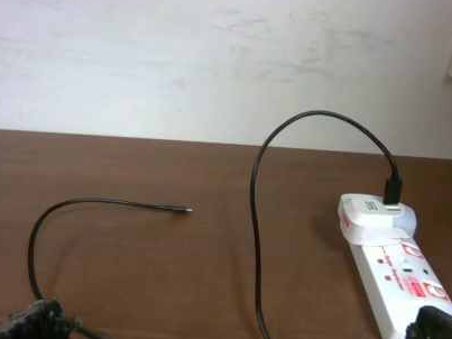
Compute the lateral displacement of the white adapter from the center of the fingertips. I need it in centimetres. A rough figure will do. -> 14 cm right to line up with the white adapter.
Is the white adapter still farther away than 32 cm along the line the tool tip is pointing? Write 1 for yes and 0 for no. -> 0
